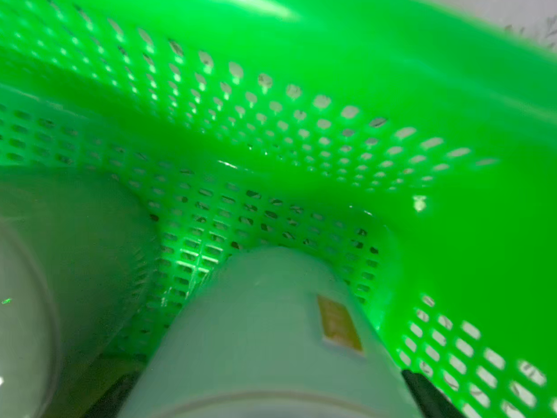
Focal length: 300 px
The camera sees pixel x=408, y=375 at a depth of 9.0 cm.
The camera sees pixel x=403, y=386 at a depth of 7.6 cm.
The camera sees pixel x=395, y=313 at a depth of 15.9 cm.
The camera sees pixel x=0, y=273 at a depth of 6.8 cm.
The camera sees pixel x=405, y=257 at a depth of 15.5 cm.
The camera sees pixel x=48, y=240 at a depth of 8.1 cm.
